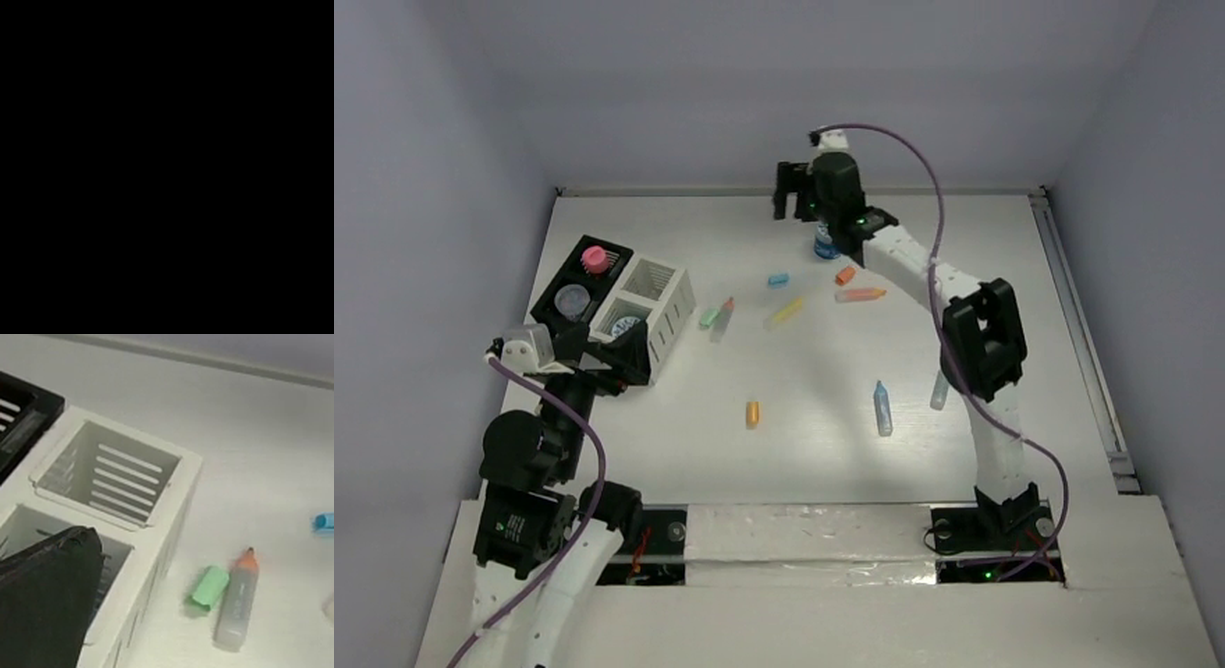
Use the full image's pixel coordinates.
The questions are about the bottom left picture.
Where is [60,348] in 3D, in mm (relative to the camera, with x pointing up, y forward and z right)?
(173, 719, -116)

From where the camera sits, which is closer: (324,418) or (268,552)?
(268,552)

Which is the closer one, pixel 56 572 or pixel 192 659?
pixel 56 572

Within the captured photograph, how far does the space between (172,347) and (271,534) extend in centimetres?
32.1

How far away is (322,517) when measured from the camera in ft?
1.964

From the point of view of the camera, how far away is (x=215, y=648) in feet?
1.637

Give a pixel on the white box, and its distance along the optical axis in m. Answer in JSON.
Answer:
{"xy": [175, 467], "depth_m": 0.442}

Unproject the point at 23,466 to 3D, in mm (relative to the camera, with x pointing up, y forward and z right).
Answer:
(23, 418, -89)

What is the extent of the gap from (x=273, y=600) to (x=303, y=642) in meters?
0.047

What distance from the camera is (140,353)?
77.0cm

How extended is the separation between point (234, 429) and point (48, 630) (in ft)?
1.880

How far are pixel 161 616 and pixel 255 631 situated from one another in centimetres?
8.0

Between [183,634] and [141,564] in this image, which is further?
[183,634]

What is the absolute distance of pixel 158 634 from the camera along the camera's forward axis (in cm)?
49.9

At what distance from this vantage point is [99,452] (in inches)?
18.54

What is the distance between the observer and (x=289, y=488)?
638 millimetres

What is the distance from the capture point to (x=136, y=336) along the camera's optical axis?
0.783 metres

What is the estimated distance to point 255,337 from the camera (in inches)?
30.65
